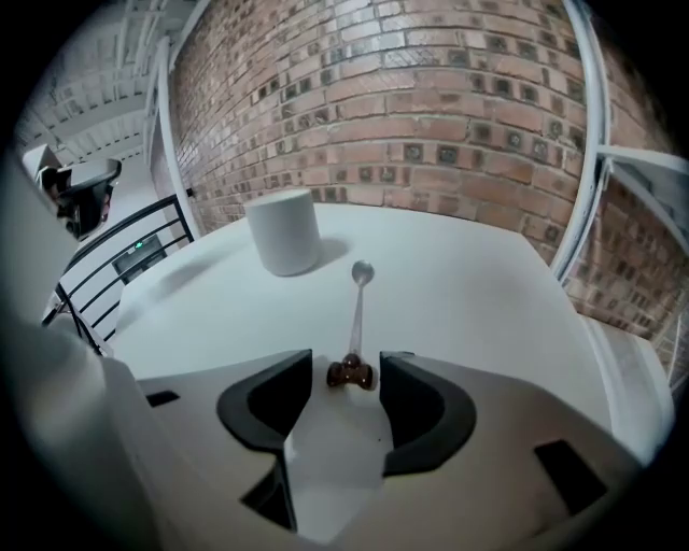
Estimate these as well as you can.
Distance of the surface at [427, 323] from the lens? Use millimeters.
130 millimeters
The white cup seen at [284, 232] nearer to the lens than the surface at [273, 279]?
yes
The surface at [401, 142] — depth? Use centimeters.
32.0 centimeters
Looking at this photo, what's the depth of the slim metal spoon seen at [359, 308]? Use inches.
6.0 inches
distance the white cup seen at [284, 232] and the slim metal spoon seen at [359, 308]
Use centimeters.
10.9 centimeters
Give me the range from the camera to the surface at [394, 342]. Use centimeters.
11.9 centimeters
